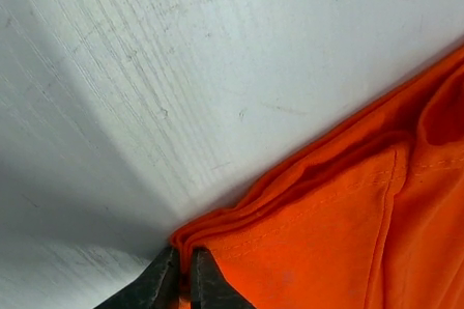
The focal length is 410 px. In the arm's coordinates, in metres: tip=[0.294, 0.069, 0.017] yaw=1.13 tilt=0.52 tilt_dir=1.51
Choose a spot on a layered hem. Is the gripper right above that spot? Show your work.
Layered hem: pixel (219, 239)
Going straight down, the gripper lands at: (180, 251)
Error right in the picture ~ 0.012 m
Error up in the picture ~ 0.008 m
Picture right, in the arm's axes = (cos(yaw), sin(yaw)) = (cos(1.13), sin(1.13)) = (0.427, 0.904)
Picture up, in the arm's axes = (-sin(yaw), cos(yaw)) = (-0.904, 0.427)
Move = error right * picture right + error up * picture up = 0.012 * (0.427, 0.904) + 0.008 * (-0.904, 0.427) = (-0.002, 0.014) m
New position = tip + move = (0.294, 0.069) + (-0.002, 0.014) = (0.292, 0.083) m
Length of the move = sqrt((-0.002)**2 + 0.014**2) = 0.014 m
Lined up (within 0.02 m)? 0.014 < 0.02, so yes
